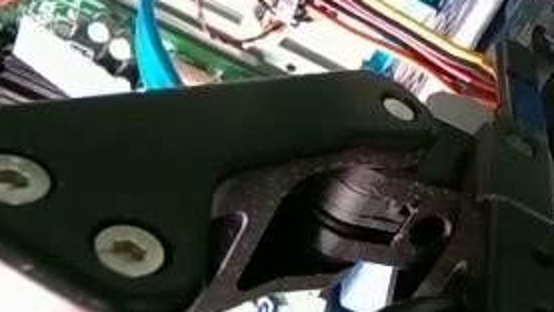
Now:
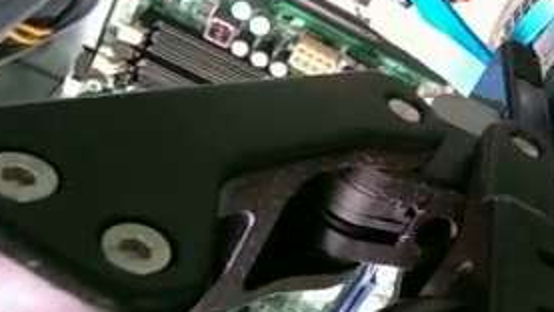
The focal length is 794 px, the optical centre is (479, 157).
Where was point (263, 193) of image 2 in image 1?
on the gripper
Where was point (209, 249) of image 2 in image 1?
on the gripper
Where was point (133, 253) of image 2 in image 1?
on the gripper
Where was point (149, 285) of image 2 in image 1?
on the gripper
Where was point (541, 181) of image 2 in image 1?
on the gripper
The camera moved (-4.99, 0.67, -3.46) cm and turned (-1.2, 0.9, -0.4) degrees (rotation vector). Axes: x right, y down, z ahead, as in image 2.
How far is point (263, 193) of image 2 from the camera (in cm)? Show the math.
In image 1: it moves with the camera, so can't triangulate
Depth by eye: about 9.3 cm
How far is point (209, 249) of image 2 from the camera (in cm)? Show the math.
In image 1: it moves with the camera, so can't triangulate
Depth by eye: about 7.5 cm
